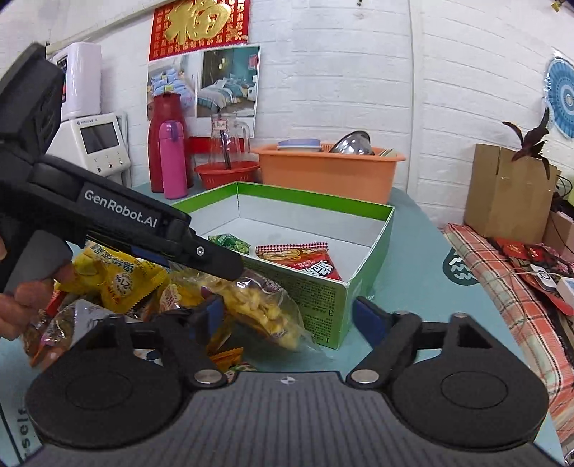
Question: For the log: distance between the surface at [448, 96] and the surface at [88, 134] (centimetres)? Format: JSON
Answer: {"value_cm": 110}

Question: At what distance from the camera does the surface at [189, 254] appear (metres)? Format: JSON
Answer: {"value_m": 0.13}

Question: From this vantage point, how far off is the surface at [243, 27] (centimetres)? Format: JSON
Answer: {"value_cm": 60}

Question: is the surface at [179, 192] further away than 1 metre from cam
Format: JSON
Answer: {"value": false}

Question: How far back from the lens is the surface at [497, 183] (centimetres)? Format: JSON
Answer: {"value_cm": 53}

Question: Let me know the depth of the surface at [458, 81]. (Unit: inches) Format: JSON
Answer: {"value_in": 22}

